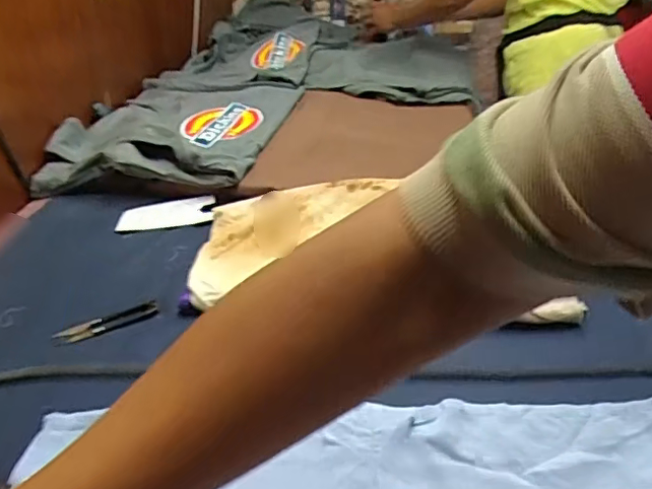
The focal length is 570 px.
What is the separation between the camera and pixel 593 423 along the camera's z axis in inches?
18.14

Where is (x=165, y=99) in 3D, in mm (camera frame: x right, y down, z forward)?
(-313, -282, 1110)

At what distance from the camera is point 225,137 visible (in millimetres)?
936

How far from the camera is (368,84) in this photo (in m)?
1.194

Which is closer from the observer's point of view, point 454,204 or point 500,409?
point 454,204

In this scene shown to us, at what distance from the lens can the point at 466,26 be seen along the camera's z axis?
2.400 meters

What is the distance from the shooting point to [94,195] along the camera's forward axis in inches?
32.56

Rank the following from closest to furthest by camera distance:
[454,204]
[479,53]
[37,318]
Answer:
[454,204], [37,318], [479,53]

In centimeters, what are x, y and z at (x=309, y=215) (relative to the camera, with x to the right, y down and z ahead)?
(-2.1, -3.5, 69.8)

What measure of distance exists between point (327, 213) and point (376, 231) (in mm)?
482

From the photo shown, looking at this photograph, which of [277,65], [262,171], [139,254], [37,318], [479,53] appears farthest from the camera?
[479,53]

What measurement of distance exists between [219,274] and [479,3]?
1107mm

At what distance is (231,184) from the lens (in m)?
0.774

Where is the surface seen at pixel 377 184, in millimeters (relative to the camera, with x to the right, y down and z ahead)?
(67, -79, 747)

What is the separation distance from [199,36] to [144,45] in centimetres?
25.0

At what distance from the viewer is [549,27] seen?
3.915 feet

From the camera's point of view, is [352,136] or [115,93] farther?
[115,93]

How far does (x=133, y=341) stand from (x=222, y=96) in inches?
28.12

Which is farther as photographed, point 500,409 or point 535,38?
point 535,38

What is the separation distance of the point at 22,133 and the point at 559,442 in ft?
2.984

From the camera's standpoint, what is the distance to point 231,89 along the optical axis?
1.167 m

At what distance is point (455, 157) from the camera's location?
0.716 ft

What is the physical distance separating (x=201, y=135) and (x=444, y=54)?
3.088 ft
